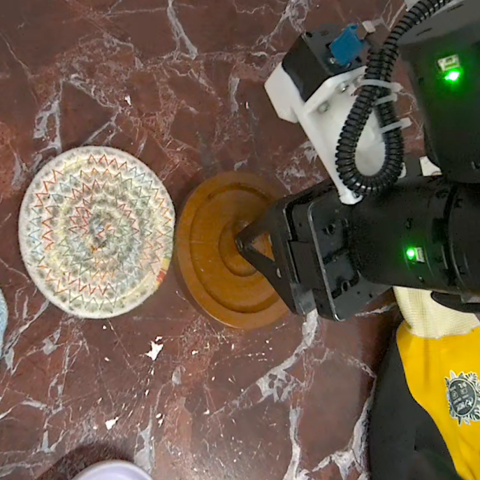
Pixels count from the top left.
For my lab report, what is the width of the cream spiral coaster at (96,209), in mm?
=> It measures about 101 mm.
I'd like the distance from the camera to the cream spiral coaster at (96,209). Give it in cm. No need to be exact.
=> The cream spiral coaster at (96,209) sits about 31 cm away.
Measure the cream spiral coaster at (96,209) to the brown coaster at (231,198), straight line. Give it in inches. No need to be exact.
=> approx 4 in
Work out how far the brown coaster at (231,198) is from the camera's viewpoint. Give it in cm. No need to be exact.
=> Its depth is about 35 cm.
